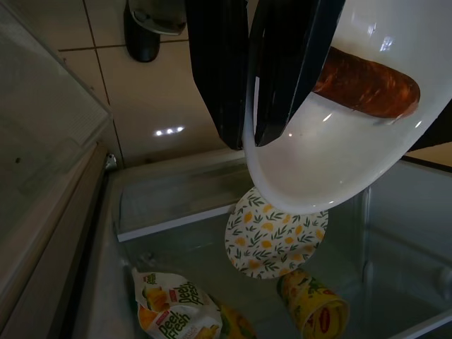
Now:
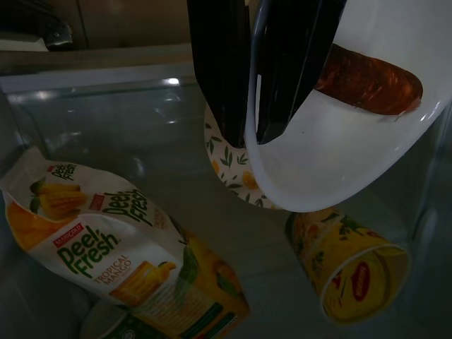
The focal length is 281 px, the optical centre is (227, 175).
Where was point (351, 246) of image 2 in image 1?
[314, 301]
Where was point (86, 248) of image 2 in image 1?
[173, 324]
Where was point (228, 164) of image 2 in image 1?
[239, 258]
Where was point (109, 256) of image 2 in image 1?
[186, 327]
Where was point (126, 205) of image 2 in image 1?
[188, 294]
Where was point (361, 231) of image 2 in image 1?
[320, 291]
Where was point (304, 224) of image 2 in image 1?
[288, 287]
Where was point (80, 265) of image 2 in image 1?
[171, 334]
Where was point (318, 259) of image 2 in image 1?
[297, 310]
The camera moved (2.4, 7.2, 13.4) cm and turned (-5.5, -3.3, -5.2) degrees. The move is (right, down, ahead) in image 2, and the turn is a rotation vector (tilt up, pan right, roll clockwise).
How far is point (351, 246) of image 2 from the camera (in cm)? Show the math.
Same point in image 1: (314, 301)
Lens distortion: small
Corrected for the turn = (314, 301) rotated by (5.5, 3.3, 5.2) degrees = (318, 280)
Disparity in y = 280 − 246 = 34 px
Pixels from centre = 280 − 175 = 105 px
Depth = (focal length × move down − pixels from centre × move ahead) / disparity = (281 × 7.2 − 105 × 13.4) / 34 = (2023.2 − 1407) / 34 = 616.2 / 34 = 18.1 cm
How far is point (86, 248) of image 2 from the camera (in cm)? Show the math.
Same point in image 1: (173, 324)
Lens distortion: small
Corrected for the turn = (173, 324) rotated by (5.5, 3.3, 5.2) degrees = (180, 285)
Disparity in x = 180 − 86 = 94 px
Pixels from centre = 180 − 227 = -47 px
Depth = (focal length × move right − pixels from centre × move ahead) / disparity = (281 × 2.4 − (-47) × 13.4) / 94 = (674.4 − (-629.8)) / 94 = 1304.2 / 94 = 13.9 cm
